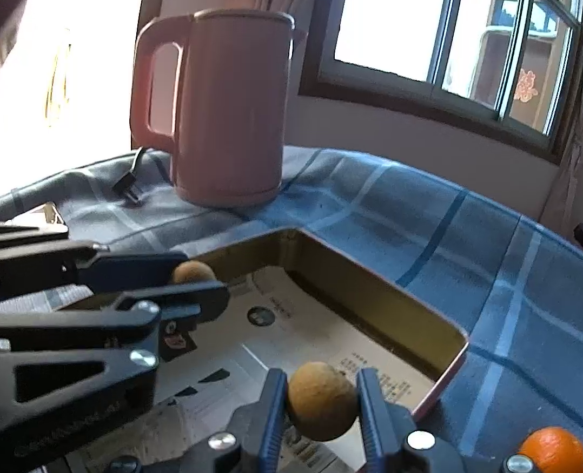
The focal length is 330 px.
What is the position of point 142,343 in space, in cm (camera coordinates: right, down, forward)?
(-4.6, 3.1, 8.9)

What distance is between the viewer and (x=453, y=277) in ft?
0.939

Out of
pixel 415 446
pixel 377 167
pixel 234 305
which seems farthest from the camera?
pixel 377 167

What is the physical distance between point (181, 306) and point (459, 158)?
1.613 meters

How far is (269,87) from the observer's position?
1.116 feet

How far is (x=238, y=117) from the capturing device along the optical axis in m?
0.341

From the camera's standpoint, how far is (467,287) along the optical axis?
274 mm

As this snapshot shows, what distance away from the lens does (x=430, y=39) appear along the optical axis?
1193mm

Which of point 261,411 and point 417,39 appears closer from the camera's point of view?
point 261,411

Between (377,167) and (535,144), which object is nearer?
(377,167)

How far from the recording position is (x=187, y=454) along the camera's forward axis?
65 mm

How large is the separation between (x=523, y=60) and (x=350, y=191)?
189.2 cm

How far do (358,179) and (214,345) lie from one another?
11.20 inches

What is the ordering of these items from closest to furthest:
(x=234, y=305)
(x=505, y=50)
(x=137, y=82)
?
(x=234, y=305)
(x=137, y=82)
(x=505, y=50)

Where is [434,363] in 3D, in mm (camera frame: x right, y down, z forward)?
(85, 74, 174)

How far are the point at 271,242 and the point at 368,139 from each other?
112.4 cm

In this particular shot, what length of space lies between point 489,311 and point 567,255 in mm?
145

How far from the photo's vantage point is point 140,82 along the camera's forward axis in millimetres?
322

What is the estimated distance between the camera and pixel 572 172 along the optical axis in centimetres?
162.3

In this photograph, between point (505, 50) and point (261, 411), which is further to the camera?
point (505, 50)

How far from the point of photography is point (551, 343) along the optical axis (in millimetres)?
210

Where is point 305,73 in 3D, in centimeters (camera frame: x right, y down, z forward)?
(3.6, -56.5, 103.8)

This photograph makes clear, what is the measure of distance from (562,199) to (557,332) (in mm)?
2225
